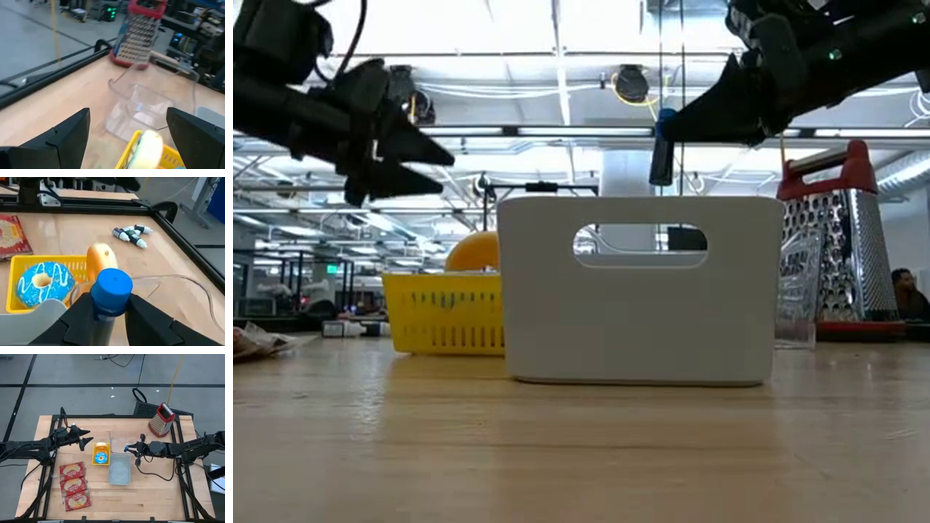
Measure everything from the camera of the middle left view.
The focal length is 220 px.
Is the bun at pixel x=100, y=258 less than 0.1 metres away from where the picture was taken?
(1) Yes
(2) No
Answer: 2
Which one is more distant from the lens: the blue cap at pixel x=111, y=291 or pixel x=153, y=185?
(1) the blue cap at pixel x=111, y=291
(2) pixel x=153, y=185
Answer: 2
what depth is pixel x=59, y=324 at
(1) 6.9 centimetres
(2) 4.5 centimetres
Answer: 1
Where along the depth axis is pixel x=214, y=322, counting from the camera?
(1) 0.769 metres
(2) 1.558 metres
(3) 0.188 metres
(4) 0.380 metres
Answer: 4
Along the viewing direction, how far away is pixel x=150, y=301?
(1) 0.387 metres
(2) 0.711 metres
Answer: 1
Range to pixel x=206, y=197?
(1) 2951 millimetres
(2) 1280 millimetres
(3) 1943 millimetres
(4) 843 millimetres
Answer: 1
